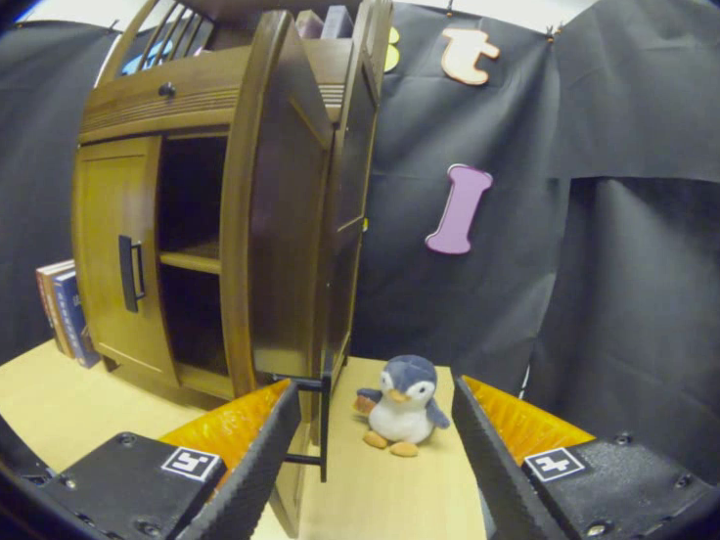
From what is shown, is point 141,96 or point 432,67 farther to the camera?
point 432,67

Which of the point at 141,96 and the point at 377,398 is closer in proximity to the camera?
the point at 141,96

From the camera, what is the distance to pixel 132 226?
42.0cm

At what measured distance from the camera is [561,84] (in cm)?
72.3

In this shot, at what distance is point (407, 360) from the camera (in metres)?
0.50

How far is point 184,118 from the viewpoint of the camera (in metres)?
0.36

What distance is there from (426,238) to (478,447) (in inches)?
34.38

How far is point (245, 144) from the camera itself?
0.10 meters

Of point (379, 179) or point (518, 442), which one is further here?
point (379, 179)

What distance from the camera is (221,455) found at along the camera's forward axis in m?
0.08

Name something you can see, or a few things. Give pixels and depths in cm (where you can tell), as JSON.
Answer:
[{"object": "penguin plush", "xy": [401, 403], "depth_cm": 49.5}, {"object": "wooden floor", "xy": [392, 510]}]

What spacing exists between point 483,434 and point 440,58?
1.11m

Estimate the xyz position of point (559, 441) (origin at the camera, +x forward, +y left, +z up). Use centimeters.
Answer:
(7.6, -6.8, -6.9)

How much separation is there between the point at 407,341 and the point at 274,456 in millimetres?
976

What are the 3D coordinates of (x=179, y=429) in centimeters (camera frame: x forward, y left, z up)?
(8.9, 7.0, -6.9)

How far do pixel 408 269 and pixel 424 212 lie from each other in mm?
207

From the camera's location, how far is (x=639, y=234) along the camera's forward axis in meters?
0.45

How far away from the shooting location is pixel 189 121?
357mm
